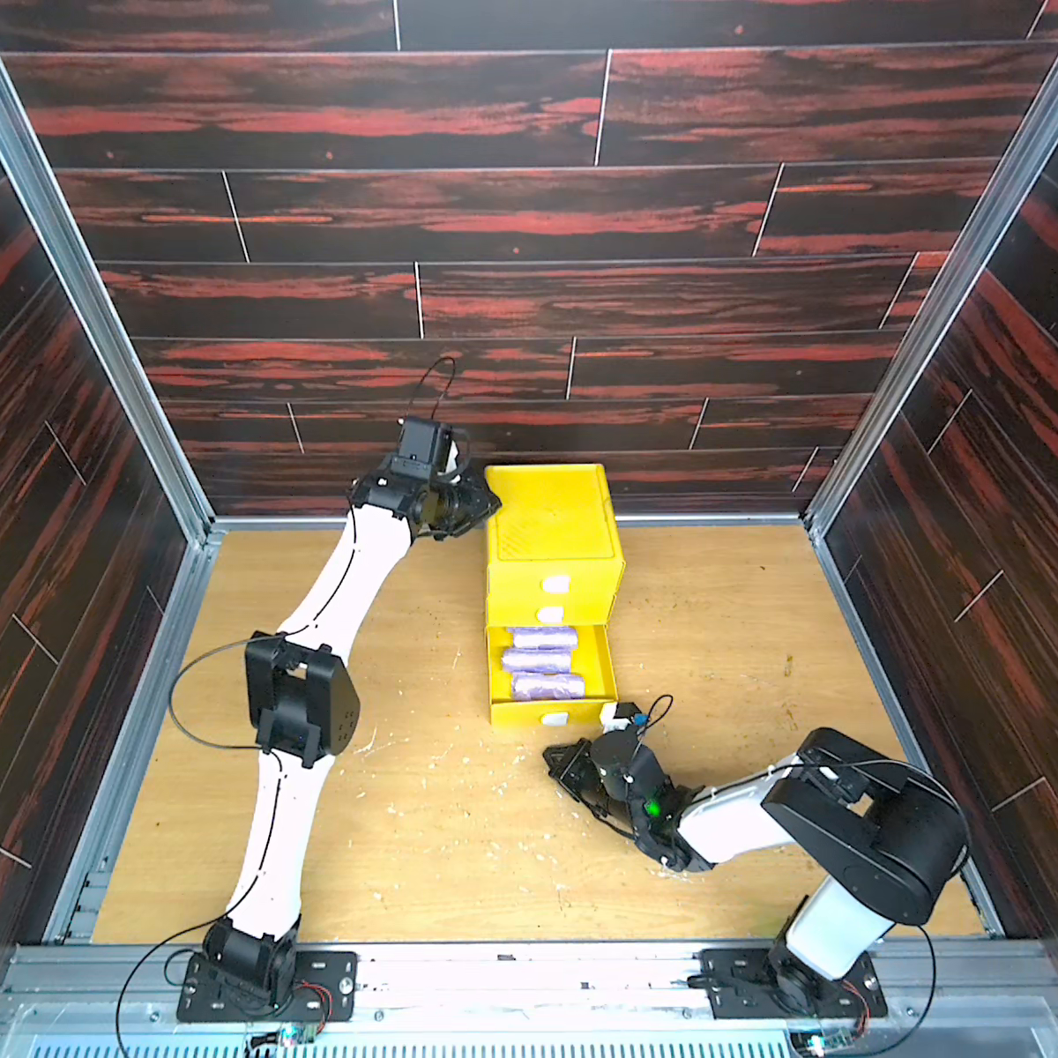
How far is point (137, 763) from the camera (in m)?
0.953
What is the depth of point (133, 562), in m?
1.048
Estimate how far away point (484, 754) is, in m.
0.940
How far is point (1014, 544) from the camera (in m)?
0.798
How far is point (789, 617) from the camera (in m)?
1.103
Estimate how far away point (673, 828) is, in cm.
67.9
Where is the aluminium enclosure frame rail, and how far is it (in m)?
(48, 1000), 0.744 m
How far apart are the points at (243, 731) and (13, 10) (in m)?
0.796
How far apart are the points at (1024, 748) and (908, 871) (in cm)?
50.4
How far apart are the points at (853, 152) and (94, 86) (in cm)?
88.1
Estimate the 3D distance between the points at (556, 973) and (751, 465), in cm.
88.7
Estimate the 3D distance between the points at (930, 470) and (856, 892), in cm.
72.3
